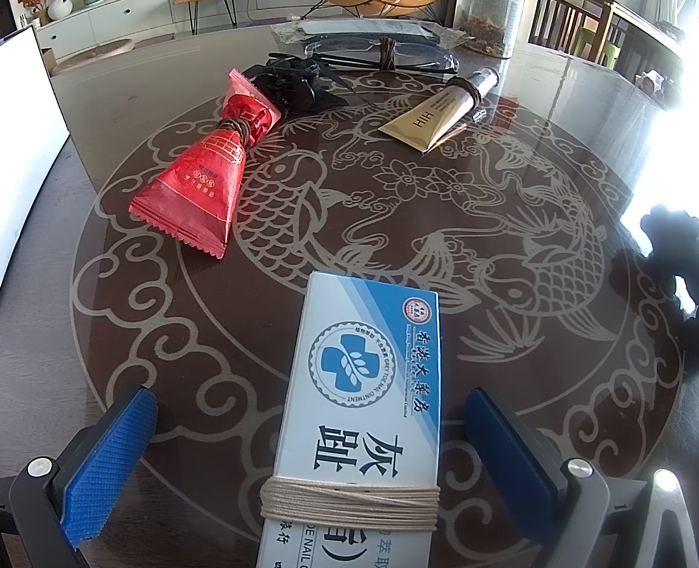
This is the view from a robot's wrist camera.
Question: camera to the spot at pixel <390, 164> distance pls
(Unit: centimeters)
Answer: 19.3

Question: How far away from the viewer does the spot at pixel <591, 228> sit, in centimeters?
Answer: 18.3

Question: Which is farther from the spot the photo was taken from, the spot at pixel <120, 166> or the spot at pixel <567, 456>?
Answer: spot at pixel <120, 166>

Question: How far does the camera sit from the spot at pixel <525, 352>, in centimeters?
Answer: 13.2

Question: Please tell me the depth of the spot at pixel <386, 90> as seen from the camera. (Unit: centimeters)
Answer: 25.5

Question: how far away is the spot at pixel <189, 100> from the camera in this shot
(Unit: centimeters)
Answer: 23.2

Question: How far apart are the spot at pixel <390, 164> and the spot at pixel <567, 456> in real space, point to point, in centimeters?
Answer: 16.5

